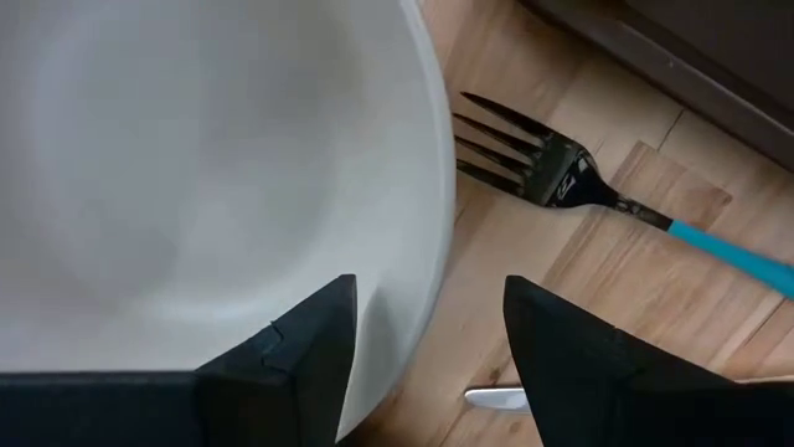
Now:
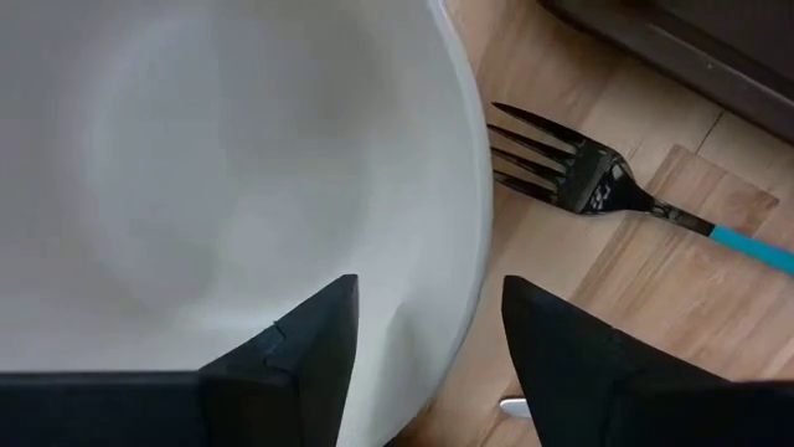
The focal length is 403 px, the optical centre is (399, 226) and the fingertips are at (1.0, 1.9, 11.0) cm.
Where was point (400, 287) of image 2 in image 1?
[364, 277]
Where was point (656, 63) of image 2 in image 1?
[622, 59]
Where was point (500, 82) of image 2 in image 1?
[470, 72]
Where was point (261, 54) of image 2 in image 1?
[225, 35]
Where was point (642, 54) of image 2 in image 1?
[608, 49]
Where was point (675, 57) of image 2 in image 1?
[640, 54]
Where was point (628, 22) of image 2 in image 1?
[598, 18]
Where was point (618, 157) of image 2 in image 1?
[583, 151]
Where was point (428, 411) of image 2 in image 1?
[395, 399]
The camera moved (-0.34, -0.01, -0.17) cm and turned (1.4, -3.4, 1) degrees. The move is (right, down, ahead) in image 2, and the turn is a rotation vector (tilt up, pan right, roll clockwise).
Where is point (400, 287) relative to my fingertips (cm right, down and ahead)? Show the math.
In image 1: (364, 277)
Lens distortion: small
With the camera's turn undone = (364, 277) rotated by (-1.4, 3.4, -1) degrees = (389, 287)
Parallax in x = 389 − 400 = -11 px
Pixels from centre = 389 − 399 = -10 px
Depth = (focal length × move right − pixels from centre × move ahead) / parallax = (403 × (-0.34) − (-10) × (-0.17)) / (-11) = (-137.02 − 1.7) / (-11) = -138.72 / (-11) = 12.6 cm
Right of the camera = (x − centre x) × depth / focal length = (400 − 399) × 12.6 / 403 = 0.0 cm
Down from the camera = (y − centre y) × depth / focal length = (287 − 226) × 12.6 / 403 = 1.9 cm
Offset = (right, down, depth) − fingertips = (0.0, 1.9, 12.6) − (1.0, 1.9, 11.0) = (-1.0, 0.0, 1.6) cm
Between the fingers? no
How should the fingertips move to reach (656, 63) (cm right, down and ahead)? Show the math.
In image 1: (622, 59)
Lens distortion: small
With the camera's turn undone = (622, 59) rotated by (-1.4, 3.4, -1) degrees = (649, 61)
Parallax in x = 649 − 656 = -7 px, too small to triangulate
Depth ≈ 11.2 cm
Right of the camera = (x − centre x) × depth / focal length = (656 − 399) × 11.2 / 403 = 7.1 cm
Down from the camera = (y − centre y) × depth / focal length = (63 − 226) × 11.2 / 403 = -4.5 cm
Offset = (right, down, depth) − fingertips = (7.1, -4.5, 11.2) − (1.0, 1.9, 11.0) = (6.1, -6.4, 0.2) cm
Between the fingers? no
